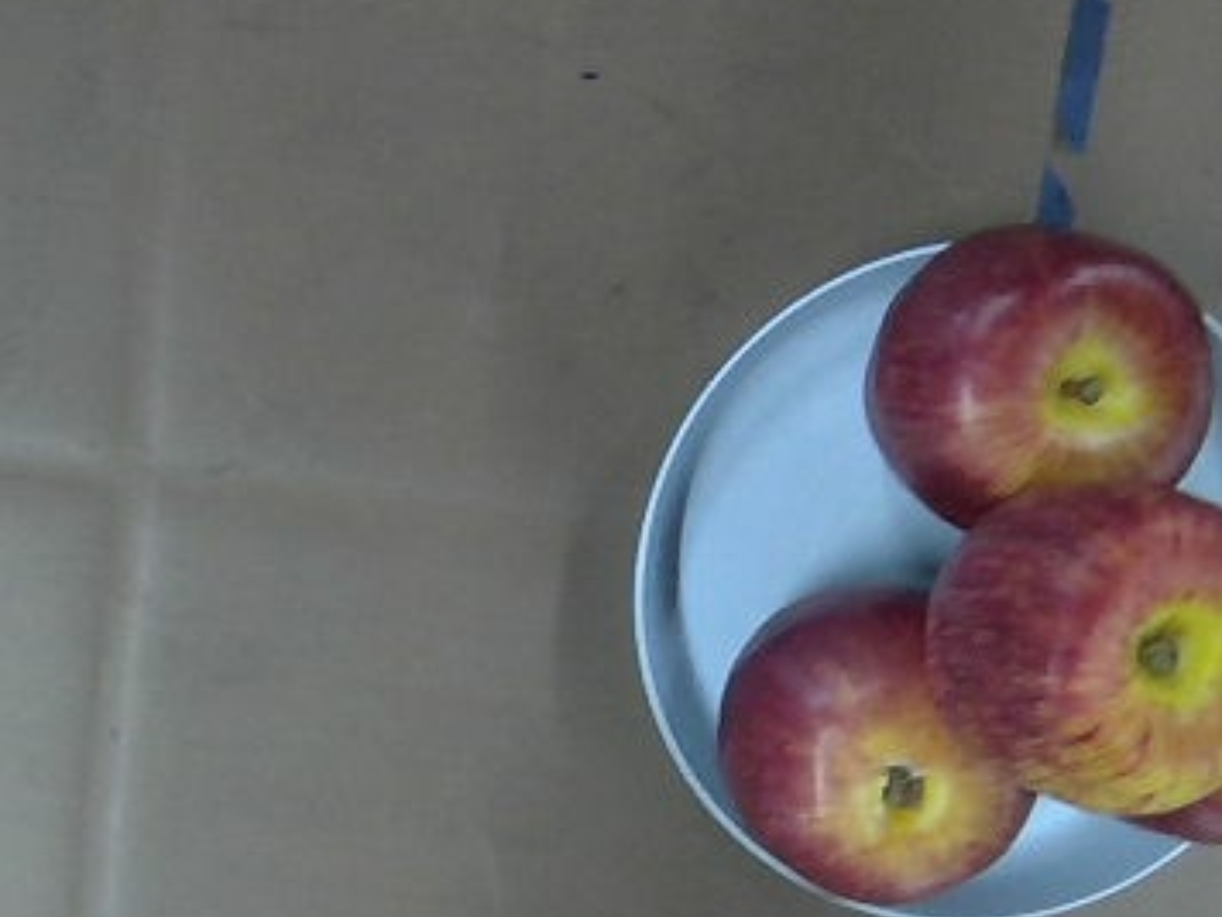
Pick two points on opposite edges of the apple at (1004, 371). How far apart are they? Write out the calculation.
Physical size: about 7.5 cm
Opposite edges: (868, 399), (1204, 331)
Size in the image = sqrt((1204 - 868)^2 + (399 - 331)^2) = 343 px
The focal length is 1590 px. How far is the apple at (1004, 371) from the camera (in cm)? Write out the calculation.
Distance from the camera = focal length * physical size / size in the image = 1590 * 7.5 / 343 = 34.8 cm
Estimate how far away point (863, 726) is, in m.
0.375
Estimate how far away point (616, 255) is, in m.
0.422
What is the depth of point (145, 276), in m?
0.420
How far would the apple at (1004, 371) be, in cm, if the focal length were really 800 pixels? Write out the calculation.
Distance from the camera = focal length * physical size / size in the image = 800 * 7.5 / 343 = 17.5 cm
